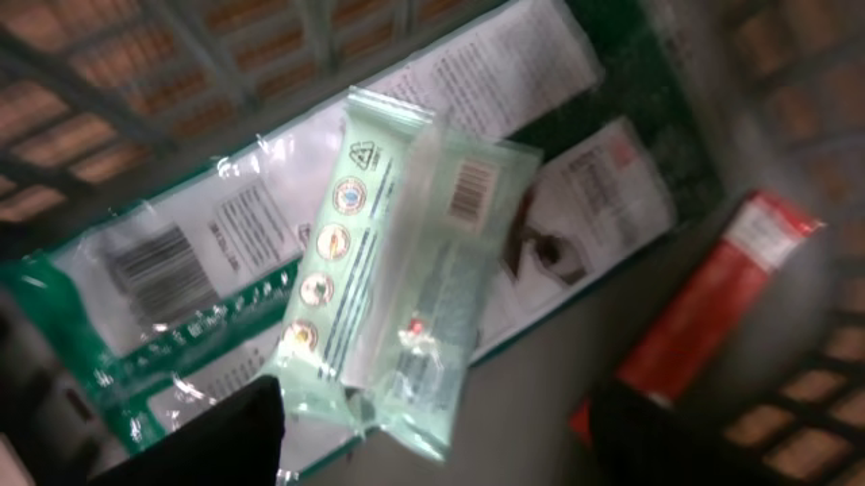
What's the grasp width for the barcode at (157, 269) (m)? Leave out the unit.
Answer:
0.030
